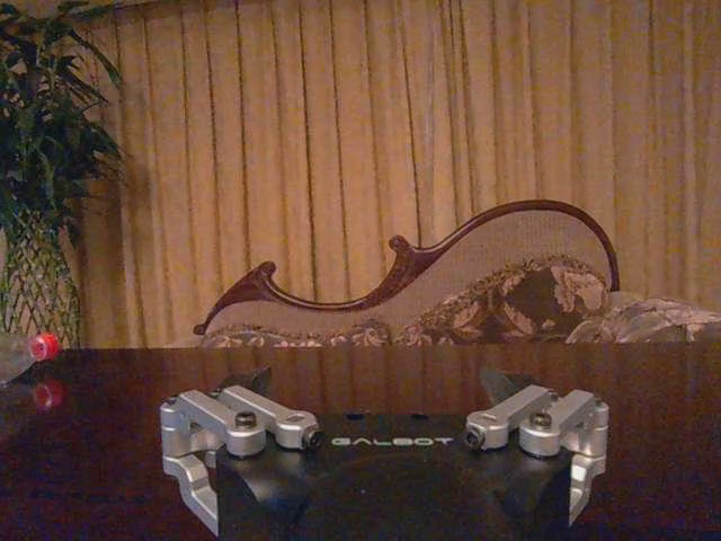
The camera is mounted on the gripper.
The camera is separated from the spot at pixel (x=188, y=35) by 2399 mm.
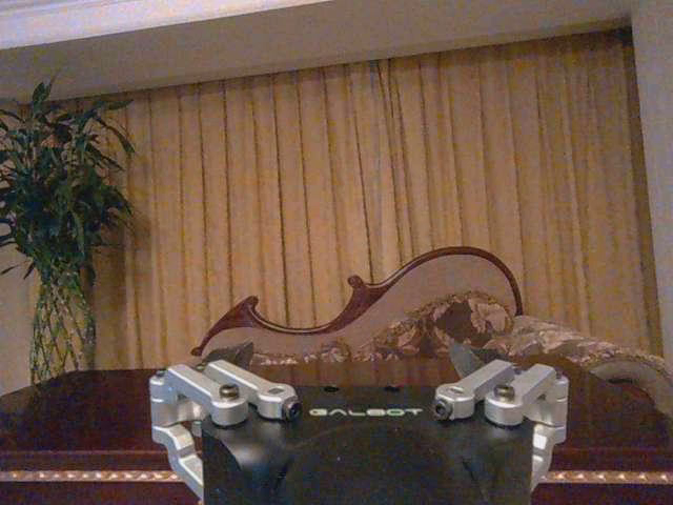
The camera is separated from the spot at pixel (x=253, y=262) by 2747 mm.
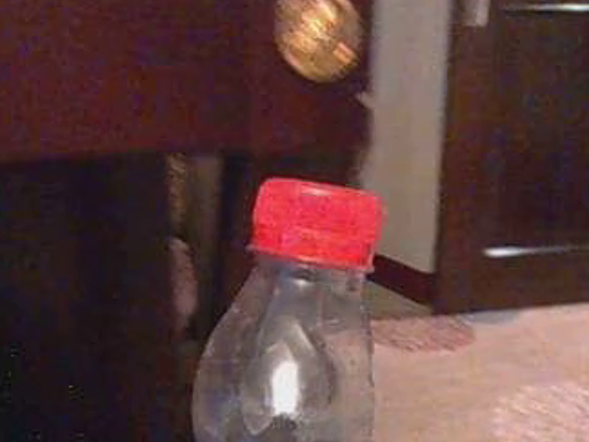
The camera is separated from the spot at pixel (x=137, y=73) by 381 mm.
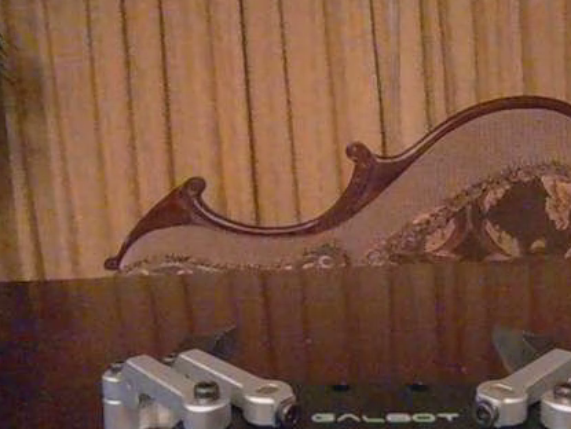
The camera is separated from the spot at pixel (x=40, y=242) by 2601 mm.
